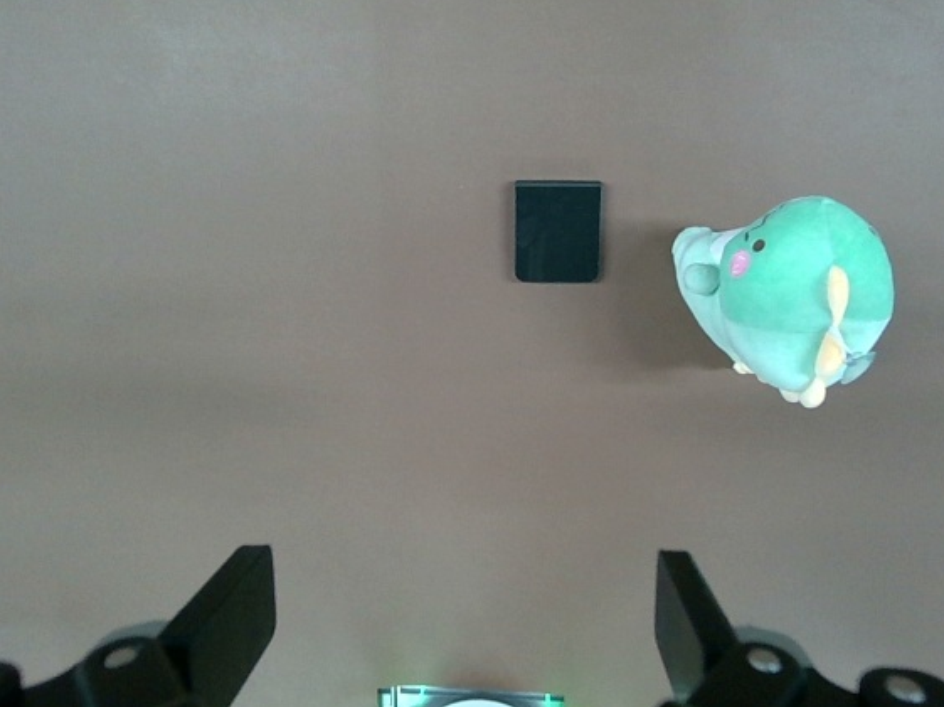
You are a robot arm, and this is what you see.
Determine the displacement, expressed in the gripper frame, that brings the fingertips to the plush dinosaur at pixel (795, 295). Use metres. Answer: Move the gripper 0.18 m right, 0.05 m up and 0.23 m forward.
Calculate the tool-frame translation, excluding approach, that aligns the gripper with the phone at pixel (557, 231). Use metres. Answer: The in-plane displacement from the gripper axis to the phone at pixel (557, 231) amounts to 0.05 m right and 0.10 m up.
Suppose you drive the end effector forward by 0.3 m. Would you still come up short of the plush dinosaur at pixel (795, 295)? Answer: No
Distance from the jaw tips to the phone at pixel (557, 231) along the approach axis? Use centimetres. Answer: Roughly 41 cm.
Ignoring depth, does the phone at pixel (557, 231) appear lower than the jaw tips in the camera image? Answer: No.
